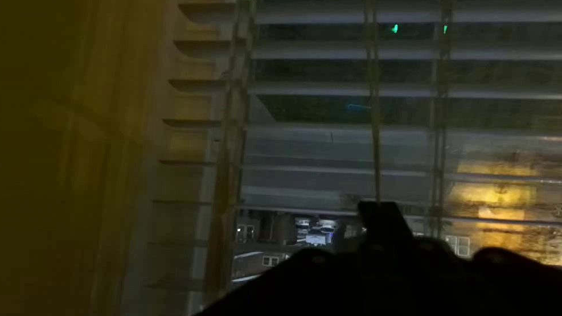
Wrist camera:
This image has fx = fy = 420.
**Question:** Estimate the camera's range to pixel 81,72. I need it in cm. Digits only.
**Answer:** 19.3

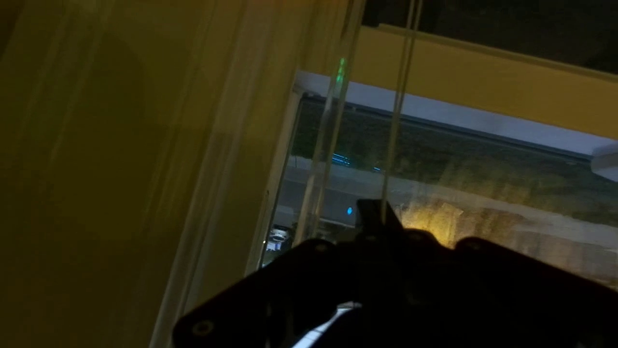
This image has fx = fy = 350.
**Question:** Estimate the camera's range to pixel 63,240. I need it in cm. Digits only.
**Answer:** 15.1

